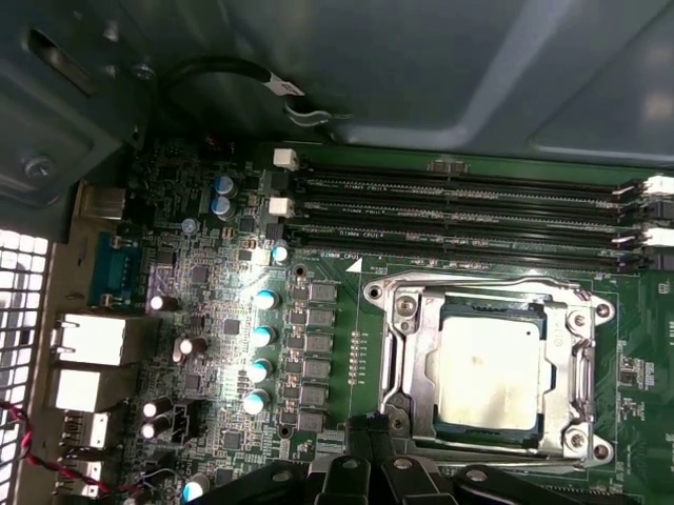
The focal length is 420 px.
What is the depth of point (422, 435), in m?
0.16
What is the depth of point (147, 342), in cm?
16.9
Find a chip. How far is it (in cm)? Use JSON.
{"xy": [317, 342], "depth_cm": 16.8}
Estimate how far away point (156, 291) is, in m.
0.18
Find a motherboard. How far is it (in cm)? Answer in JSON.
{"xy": [293, 267], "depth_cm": 17.8}
